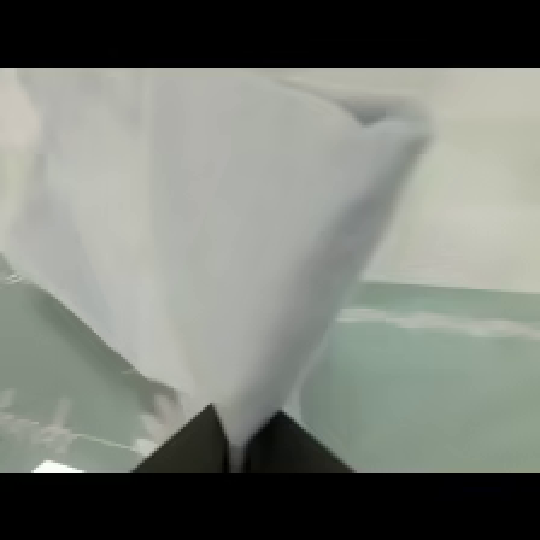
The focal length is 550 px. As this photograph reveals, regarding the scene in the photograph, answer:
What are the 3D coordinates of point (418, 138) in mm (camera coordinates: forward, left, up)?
(261, -87, 76)

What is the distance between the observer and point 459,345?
0.275 metres

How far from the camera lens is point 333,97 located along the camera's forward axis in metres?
0.283

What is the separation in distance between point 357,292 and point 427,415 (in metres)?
0.074

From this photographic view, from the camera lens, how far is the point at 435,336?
0.919 feet

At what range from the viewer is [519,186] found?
0.243 m

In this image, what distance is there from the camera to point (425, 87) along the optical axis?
253mm

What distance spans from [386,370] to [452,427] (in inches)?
1.69

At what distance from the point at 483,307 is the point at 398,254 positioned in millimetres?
47

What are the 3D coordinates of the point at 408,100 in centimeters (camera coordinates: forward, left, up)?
(25.9, -8.1, 9.3)

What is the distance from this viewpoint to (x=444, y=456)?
0.290 meters

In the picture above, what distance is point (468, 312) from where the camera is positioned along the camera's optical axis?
0.883ft

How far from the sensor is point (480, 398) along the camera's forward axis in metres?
0.275

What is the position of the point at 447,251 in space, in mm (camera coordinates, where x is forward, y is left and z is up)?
(267, -103, 23)

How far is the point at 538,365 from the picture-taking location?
25.9cm

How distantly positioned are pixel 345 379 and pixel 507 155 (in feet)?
0.457

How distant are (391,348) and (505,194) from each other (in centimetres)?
9.4

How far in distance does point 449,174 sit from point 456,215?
1.9cm
